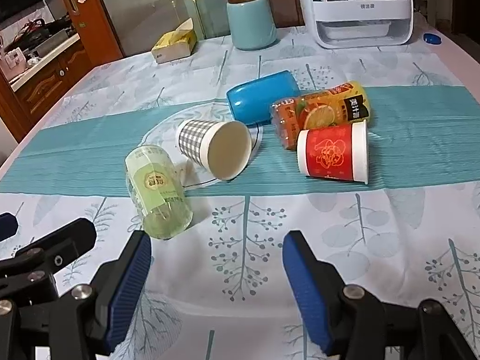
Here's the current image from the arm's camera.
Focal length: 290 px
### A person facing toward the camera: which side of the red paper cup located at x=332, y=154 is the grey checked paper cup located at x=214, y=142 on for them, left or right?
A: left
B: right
B

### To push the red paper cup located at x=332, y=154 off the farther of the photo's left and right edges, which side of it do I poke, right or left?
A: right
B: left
A

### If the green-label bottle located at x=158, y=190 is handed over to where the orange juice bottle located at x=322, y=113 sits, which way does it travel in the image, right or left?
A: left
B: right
B

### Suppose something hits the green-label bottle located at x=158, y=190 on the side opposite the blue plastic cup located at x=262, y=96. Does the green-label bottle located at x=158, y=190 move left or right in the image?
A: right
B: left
A

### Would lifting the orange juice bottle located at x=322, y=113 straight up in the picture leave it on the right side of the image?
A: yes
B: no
A

